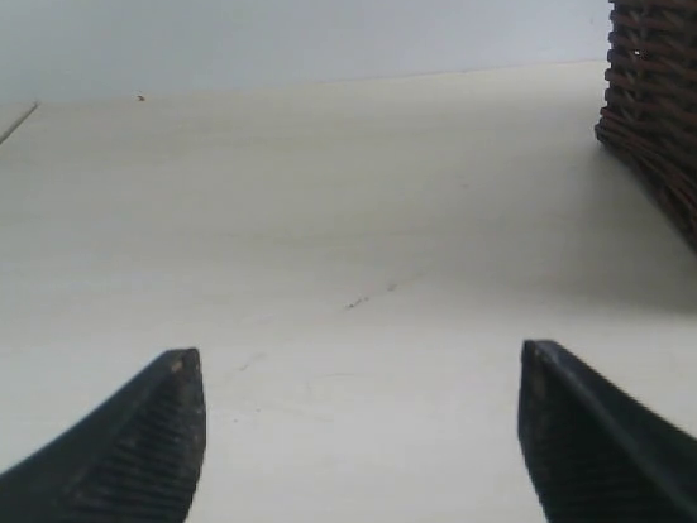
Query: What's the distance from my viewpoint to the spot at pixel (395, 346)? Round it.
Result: 35 cm
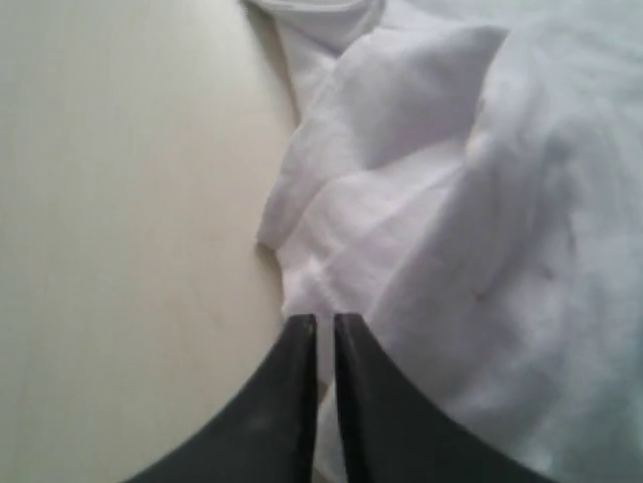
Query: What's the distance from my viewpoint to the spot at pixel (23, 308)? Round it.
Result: 17 cm
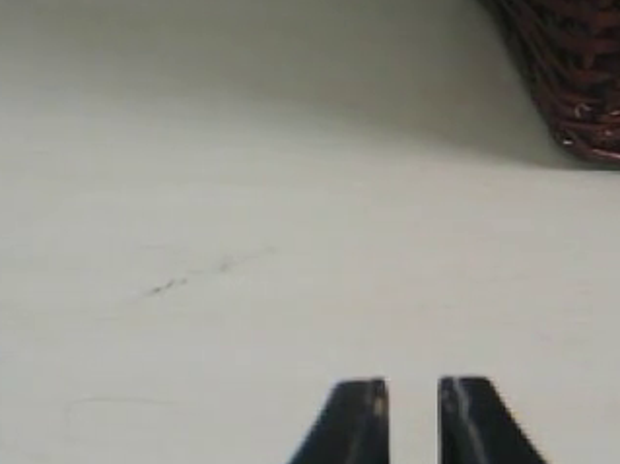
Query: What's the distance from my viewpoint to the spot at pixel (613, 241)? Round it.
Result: 42 cm
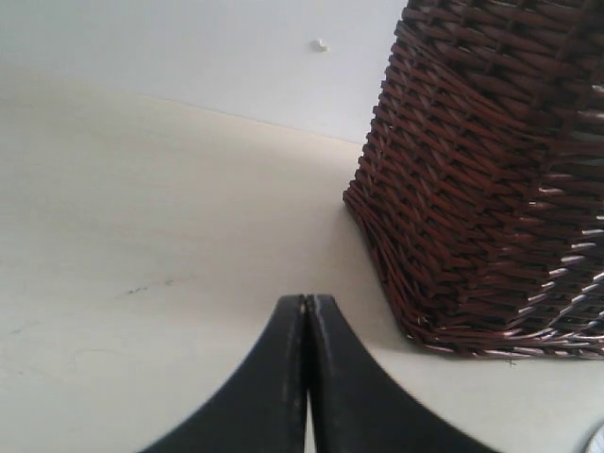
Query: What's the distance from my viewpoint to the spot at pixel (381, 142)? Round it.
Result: 44 cm
